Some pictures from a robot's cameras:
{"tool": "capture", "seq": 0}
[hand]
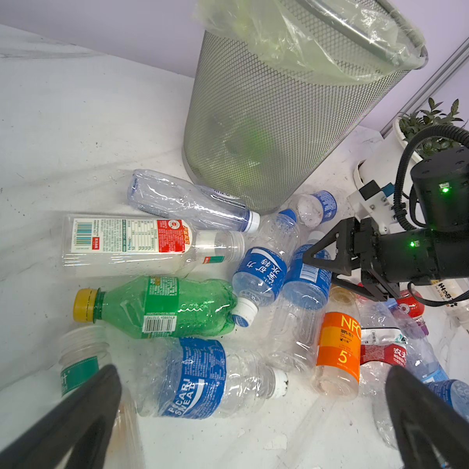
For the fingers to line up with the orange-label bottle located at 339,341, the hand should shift 4.1 inches right.
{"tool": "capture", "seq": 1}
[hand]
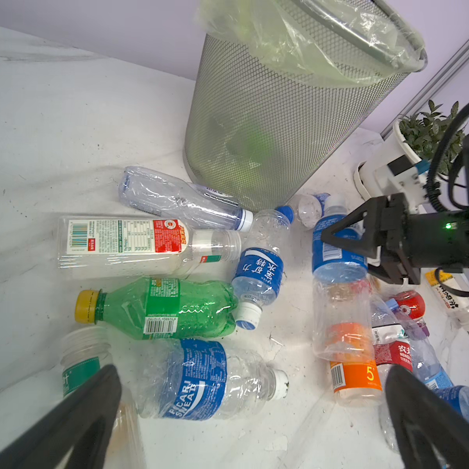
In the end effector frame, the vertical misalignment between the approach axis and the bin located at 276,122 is 2.2 inches up.
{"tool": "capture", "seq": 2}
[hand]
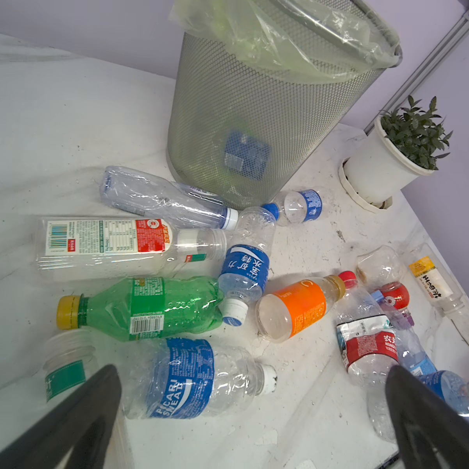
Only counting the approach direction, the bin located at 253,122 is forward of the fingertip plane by 10.5 inches.
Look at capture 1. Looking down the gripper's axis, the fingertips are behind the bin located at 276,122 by 10.2 inches.
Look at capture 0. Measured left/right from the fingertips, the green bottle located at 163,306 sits 3.5 inches left.
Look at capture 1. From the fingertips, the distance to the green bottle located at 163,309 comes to 7.6 inches.
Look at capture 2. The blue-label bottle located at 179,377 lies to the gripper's left.
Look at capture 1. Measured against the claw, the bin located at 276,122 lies right.
